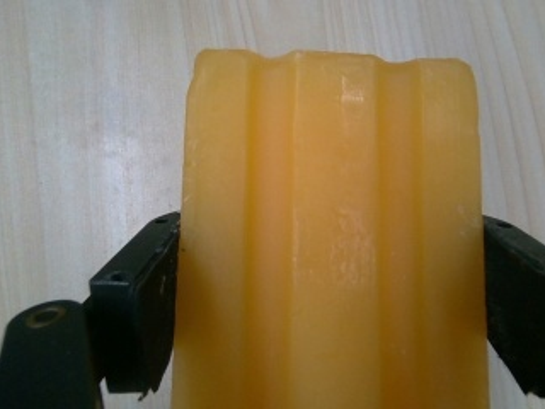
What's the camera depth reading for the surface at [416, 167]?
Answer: roughly 0.082 m
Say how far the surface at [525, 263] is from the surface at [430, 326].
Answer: roughly 0.023 m
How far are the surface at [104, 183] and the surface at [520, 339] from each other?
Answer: roughly 0.187 m
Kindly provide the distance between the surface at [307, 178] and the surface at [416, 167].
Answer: roughly 0.025 m
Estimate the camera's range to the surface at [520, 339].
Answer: roughly 0.071 m
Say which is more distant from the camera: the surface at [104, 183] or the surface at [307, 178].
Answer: the surface at [104, 183]
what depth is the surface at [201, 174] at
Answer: roughly 0.084 m
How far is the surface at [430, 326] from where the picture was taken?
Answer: roughly 0.078 m
